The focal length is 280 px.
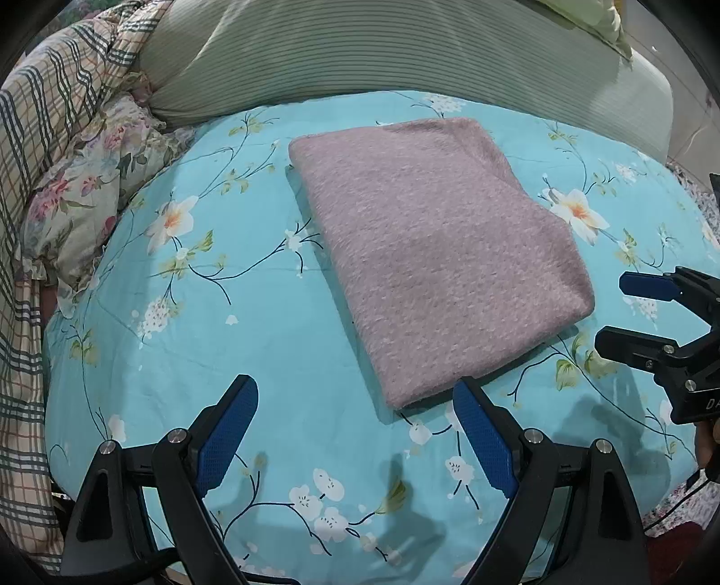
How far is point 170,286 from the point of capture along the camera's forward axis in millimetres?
269

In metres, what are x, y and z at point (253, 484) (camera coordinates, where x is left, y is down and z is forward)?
(0.079, 0.140, 0.171)

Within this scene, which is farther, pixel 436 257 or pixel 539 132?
pixel 539 132

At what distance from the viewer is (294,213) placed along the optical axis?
0.996 ft

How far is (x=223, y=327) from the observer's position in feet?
0.793

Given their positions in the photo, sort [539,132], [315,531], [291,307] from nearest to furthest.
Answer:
[315,531], [291,307], [539,132]

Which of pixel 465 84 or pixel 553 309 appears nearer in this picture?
pixel 553 309

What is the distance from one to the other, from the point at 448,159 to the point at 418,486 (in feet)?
1.044

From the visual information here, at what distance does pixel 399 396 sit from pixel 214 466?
130 millimetres

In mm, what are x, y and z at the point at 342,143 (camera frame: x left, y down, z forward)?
(16, -191, 292)

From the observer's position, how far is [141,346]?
0.774 ft

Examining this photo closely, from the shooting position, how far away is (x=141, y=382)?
0.216 metres

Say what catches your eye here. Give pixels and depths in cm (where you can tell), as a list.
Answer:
- plaid blanket [40, 117]
- floral cushion [86, 211]
- garment [439, 266]: 20.8 cm
- pillow [382, 49]
- sheet [252, 315]: 24.6 cm

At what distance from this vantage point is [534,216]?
8.88 inches

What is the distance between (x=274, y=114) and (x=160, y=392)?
459 mm

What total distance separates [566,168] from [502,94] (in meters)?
0.197

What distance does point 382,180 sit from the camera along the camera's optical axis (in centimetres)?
25.3

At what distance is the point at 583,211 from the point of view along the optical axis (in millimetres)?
279
